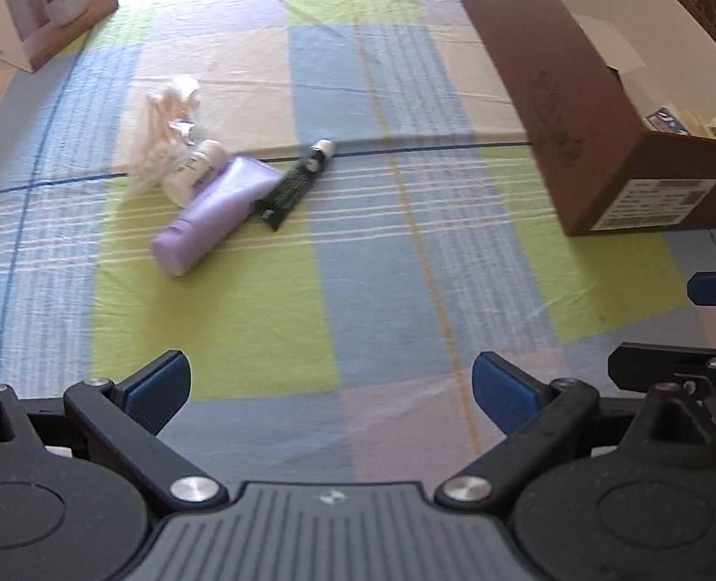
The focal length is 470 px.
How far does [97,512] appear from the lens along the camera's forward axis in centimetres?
5.3

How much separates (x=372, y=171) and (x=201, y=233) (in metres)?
0.14

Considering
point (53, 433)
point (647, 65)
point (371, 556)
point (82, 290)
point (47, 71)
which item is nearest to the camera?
point (371, 556)

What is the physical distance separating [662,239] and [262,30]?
420 mm

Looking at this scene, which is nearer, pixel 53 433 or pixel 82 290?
pixel 53 433

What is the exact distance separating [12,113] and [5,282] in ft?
0.61

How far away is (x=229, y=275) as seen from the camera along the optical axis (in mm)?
285

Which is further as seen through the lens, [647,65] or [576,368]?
[647,65]

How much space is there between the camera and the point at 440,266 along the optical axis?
1.001ft

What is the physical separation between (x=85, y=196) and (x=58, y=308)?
0.299 feet

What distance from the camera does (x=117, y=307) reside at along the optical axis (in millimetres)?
265

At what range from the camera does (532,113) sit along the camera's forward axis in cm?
35.2

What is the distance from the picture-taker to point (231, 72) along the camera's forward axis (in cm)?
36.6

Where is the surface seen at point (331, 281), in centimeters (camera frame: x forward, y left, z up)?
(29.2, 1.7, 0.6)

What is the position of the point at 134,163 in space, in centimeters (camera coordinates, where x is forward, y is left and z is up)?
(29.8, 16.0, 8.9)

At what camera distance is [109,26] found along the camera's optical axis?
0.38m

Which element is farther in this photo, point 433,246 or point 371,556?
point 433,246

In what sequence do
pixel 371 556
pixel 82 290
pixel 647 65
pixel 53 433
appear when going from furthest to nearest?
pixel 647 65 → pixel 82 290 → pixel 53 433 → pixel 371 556

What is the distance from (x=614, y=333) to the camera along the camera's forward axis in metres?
0.29

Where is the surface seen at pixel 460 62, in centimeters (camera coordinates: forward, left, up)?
(40.6, -10.3, 21.9)

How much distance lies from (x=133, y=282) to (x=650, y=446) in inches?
11.25

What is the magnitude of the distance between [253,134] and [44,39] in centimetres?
26.0

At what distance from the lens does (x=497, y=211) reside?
33.2cm
